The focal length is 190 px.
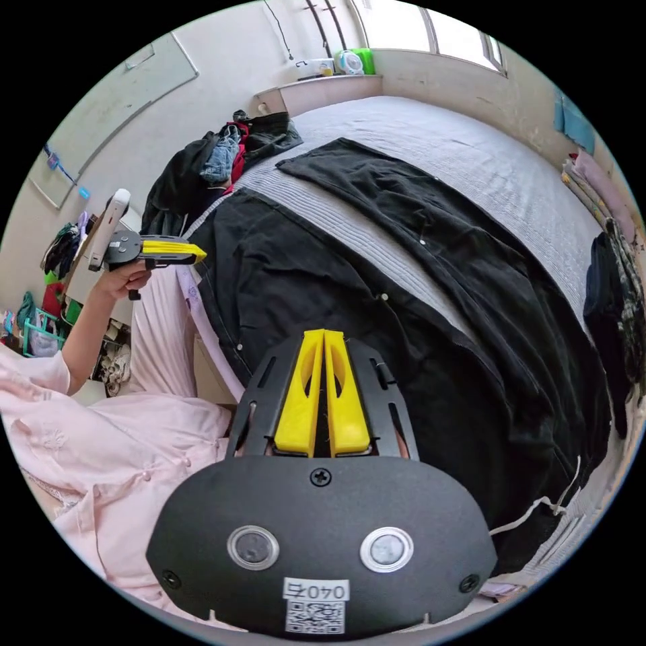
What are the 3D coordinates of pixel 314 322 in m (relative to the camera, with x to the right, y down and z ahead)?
(-0.013, -0.009, 0.242)

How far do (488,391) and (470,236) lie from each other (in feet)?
0.79

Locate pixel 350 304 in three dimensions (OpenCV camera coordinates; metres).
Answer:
(0.034, -0.032, 0.241)

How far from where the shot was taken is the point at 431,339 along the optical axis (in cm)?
20.1

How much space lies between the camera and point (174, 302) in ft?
1.23

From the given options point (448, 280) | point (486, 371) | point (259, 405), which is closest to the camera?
point (259, 405)

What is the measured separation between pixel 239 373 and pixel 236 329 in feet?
0.22

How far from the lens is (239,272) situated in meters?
0.30

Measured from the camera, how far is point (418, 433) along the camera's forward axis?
183 mm

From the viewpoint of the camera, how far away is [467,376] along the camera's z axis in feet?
0.59

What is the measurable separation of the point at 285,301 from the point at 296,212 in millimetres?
194

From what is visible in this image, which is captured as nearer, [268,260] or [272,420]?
[272,420]

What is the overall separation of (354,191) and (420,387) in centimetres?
35.3

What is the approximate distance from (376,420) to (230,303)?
28.5cm

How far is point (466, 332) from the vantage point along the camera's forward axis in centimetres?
19.7

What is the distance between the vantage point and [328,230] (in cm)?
28.8

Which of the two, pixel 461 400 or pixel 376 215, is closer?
pixel 461 400

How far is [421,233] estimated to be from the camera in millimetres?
258

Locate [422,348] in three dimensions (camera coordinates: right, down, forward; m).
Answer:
(0.115, 0.023, 0.202)

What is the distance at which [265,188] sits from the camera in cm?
38.2

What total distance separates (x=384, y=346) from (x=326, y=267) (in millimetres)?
137

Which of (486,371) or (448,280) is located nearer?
(486,371)

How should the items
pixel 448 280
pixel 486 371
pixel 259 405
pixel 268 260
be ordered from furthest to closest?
1. pixel 268 260
2. pixel 448 280
3. pixel 486 371
4. pixel 259 405
